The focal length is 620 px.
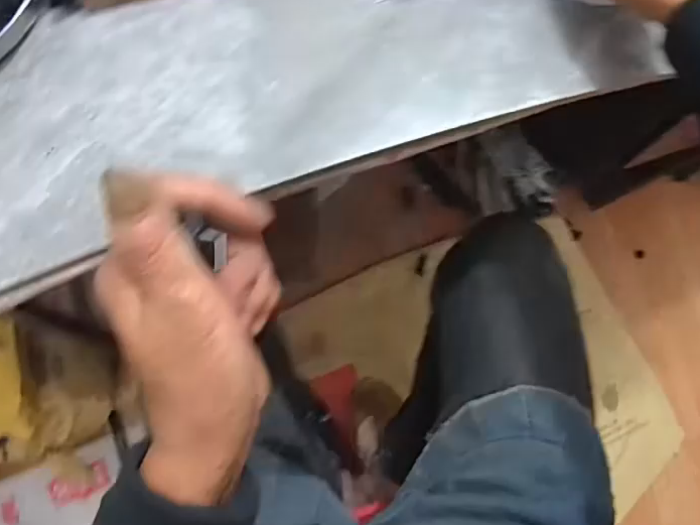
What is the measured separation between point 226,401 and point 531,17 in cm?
32.9

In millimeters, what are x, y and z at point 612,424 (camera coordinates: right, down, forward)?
(514, 304, 1099)

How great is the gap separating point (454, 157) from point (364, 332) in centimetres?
40.1

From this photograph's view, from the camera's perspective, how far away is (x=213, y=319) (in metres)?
0.23

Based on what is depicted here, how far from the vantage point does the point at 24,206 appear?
342 mm

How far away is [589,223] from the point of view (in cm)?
118.8

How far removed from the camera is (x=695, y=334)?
1.27 m

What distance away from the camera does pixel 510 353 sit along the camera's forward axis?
52.7 centimetres

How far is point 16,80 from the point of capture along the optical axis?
1.197 feet

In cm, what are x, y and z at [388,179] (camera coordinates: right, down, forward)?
(7.5, -15.9, 118.2)

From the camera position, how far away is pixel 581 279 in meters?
1.18

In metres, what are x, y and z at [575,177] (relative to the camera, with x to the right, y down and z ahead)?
(0.428, -0.167, 1.122)

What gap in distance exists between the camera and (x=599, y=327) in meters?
1.18

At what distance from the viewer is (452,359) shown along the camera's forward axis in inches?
23.03

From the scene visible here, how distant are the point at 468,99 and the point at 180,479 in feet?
0.91
